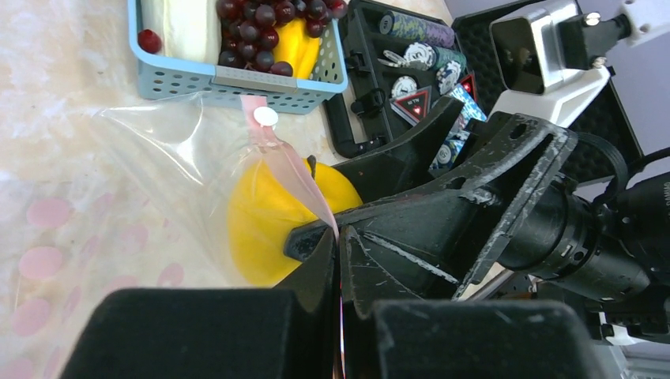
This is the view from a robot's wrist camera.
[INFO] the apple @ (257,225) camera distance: 17.0cm
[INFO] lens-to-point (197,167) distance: 34.9cm
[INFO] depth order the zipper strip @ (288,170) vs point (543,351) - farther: the zipper strip @ (288,170)
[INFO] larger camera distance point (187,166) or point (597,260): point (187,166)
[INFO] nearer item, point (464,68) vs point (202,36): point (202,36)
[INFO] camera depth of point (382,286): 8.4cm
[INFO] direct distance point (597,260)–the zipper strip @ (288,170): 17.3cm
